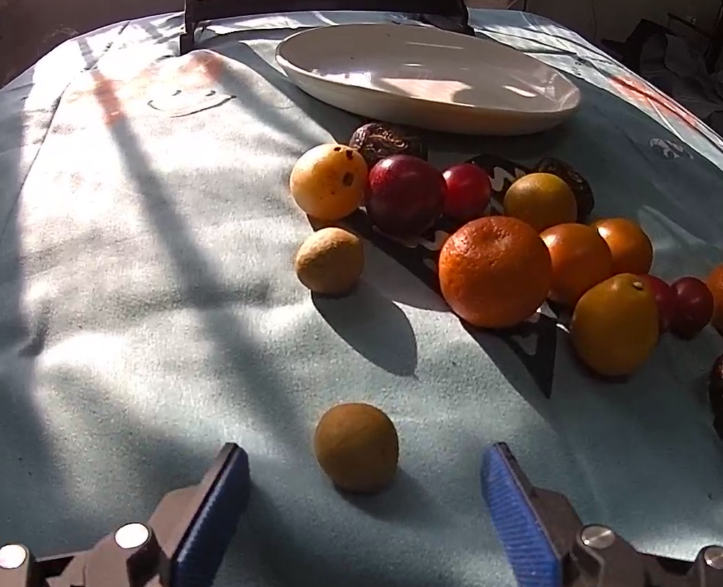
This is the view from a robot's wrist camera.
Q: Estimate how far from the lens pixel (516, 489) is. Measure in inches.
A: 3.5 in or so.
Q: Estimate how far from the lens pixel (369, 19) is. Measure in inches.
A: 22.0 in or so.
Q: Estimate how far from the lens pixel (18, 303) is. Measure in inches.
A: 6.6 in or so.
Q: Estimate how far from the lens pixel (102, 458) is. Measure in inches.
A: 5.0 in or so.
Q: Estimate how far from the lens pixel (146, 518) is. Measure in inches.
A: 4.5 in or so.
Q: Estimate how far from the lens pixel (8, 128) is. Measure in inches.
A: 11.0 in or so.
